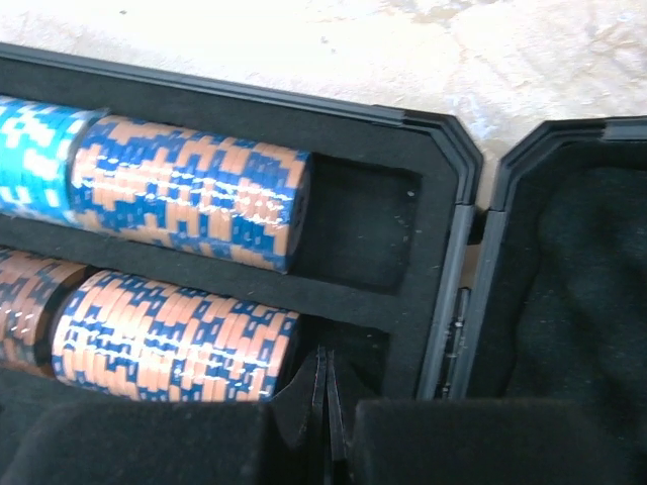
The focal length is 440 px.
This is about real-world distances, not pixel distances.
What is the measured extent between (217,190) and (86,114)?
0.05m

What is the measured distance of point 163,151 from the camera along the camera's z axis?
12.9 centimetres

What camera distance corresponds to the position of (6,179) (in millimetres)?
134

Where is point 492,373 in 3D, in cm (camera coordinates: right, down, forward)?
(5.2, 4.0, 13.2)

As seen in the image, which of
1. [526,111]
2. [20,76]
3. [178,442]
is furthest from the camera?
[526,111]

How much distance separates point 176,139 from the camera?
0.13 metres

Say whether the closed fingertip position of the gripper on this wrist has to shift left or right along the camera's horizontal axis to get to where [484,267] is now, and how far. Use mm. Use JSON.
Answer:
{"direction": "right", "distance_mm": 47}

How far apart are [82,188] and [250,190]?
5.1 centimetres

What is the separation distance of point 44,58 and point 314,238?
0.11 metres

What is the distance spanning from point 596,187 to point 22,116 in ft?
0.57

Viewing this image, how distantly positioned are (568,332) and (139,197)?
0.430ft

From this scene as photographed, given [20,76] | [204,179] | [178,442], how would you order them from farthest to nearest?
[20,76]
[204,179]
[178,442]

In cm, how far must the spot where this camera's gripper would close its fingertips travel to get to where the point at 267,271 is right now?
3.5

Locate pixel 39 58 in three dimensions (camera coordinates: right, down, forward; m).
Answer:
(-0.095, -0.062, 0.148)

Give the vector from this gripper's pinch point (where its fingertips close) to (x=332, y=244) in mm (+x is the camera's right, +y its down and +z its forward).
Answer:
(2, -37, 11)

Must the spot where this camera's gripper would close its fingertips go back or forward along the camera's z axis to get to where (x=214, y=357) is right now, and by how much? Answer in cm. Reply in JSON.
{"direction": "back", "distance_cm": 1.9}

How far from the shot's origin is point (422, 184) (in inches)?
5.36

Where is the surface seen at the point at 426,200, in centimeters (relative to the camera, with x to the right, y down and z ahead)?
(3.2, -1.3, 13.6)

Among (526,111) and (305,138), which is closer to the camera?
(305,138)

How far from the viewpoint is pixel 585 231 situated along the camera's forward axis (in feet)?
0.41

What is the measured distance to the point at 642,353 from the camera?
112mm

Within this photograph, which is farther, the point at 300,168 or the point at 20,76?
the point at 20,76

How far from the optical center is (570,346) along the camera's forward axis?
0.407ft

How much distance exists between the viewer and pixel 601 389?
0.12 m

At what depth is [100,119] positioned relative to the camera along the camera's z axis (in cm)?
13.7

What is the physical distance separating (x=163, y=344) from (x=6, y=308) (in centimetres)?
5.1

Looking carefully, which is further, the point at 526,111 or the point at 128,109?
the point at 526,111
